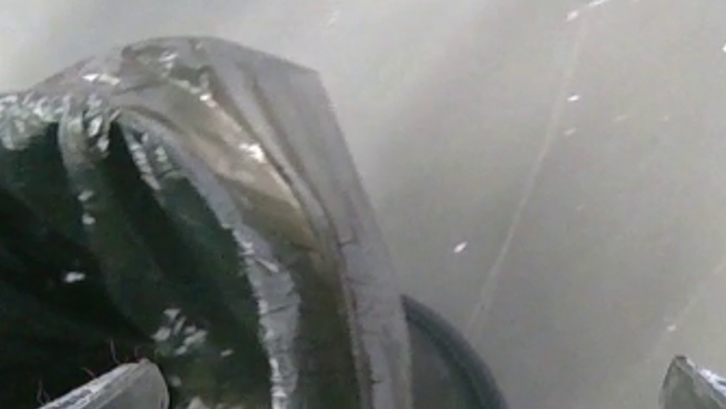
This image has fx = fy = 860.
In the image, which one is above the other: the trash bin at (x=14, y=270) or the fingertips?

the trash bin at (x=14, y=270)

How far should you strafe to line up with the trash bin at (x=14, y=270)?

left by 157 mm

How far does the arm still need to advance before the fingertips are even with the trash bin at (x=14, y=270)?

128 mm

